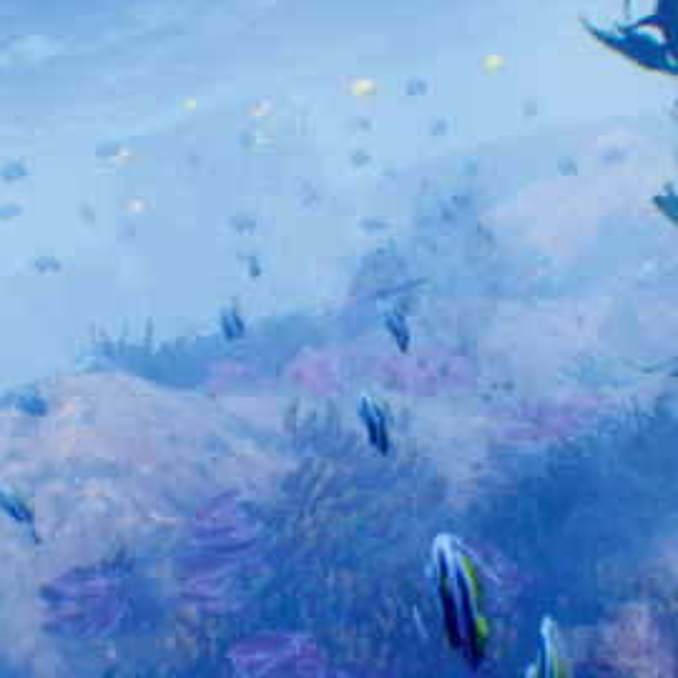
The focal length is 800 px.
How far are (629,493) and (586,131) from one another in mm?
27505

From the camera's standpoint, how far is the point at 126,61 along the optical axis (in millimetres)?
32338

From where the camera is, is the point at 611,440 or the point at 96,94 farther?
the point at 96,94

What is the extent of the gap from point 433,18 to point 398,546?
105ft

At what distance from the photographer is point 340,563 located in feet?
35.4

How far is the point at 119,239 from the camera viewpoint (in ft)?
74.5

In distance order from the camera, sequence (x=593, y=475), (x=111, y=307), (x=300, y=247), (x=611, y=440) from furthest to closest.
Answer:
1. (x=111, y=307)
2. (x=300, y=247)
3. (x=611, y=440)
4. (x=593, y=475)

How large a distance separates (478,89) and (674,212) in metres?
70.7

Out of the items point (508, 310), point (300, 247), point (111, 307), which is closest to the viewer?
point (508, 310)

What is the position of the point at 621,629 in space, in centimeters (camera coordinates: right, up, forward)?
(256, -268, 727)

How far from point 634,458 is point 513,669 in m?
5.41

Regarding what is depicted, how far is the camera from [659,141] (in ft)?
118

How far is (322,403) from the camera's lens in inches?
655

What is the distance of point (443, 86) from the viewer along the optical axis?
65553mm

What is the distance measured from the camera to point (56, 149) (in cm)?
4999

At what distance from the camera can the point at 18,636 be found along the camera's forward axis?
31.5 feet

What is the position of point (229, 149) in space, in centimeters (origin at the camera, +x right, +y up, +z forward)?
(-522, 853, 3837)

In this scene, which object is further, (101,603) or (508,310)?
(508,310)

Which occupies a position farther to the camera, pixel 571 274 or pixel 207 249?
pixel 207 249

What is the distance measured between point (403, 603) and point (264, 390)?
829 cm

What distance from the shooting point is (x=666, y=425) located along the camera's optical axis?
12.6 meters

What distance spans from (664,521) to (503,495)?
2931mm

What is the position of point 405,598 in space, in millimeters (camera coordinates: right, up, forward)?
(764, -3089, 9221)
